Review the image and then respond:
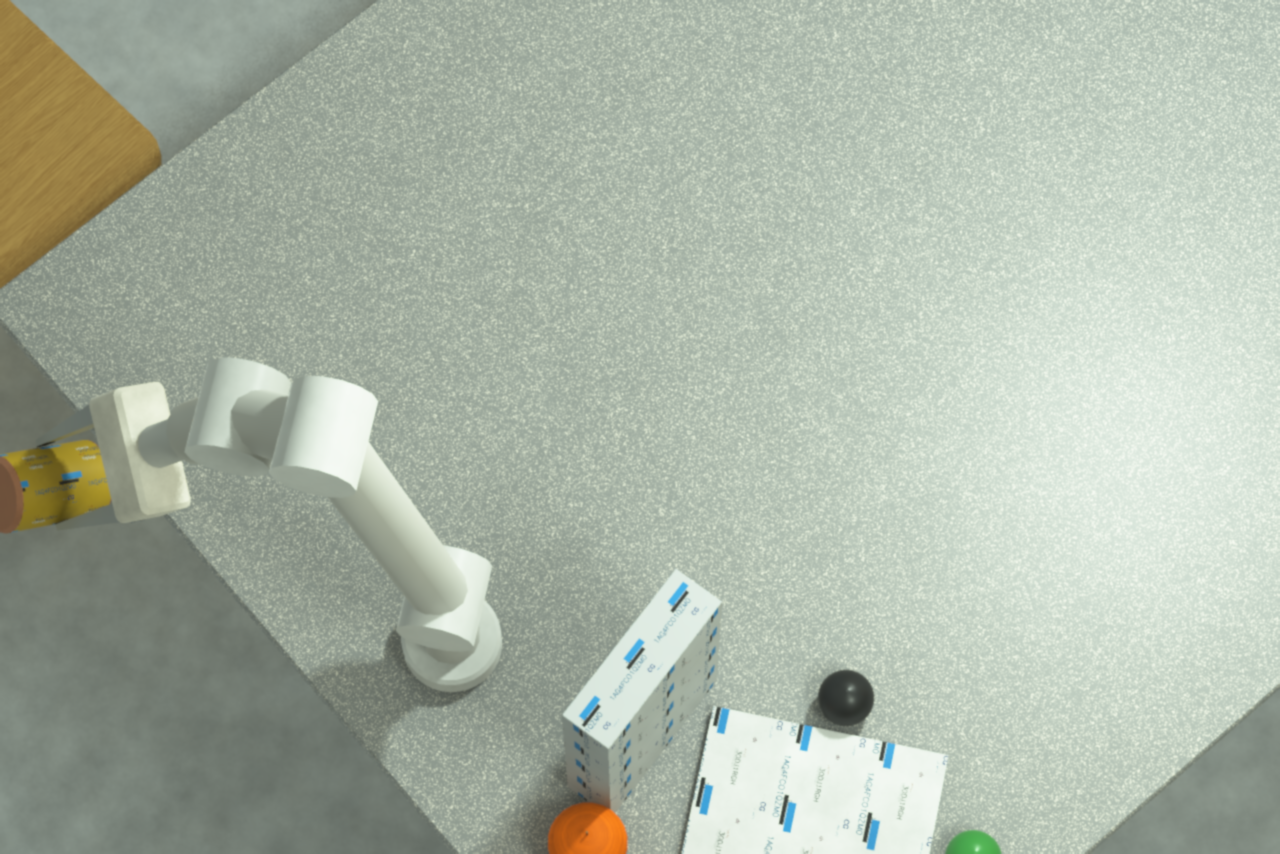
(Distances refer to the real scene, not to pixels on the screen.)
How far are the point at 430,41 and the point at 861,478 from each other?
0.67 metres

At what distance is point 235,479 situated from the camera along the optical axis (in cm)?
390.8

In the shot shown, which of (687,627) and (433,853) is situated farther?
(433,853)

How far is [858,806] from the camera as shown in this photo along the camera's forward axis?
378.2cm

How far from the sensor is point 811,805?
12.409 ft

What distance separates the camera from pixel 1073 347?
395.3cm

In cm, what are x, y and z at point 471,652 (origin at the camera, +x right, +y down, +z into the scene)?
(-16.8, 22.5, 380.4)

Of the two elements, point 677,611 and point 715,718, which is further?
point 715,718

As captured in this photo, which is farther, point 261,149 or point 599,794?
point 261,149

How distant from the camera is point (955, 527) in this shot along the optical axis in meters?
3.89

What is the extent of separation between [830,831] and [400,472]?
22.68 inches

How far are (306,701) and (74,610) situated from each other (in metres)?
0.32

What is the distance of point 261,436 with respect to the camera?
129.88 inches

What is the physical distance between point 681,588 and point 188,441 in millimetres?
511

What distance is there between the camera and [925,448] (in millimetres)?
3918

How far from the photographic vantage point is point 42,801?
475.9cm

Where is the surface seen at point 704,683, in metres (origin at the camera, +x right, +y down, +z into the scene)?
(0.064, 0.254, 3.780)
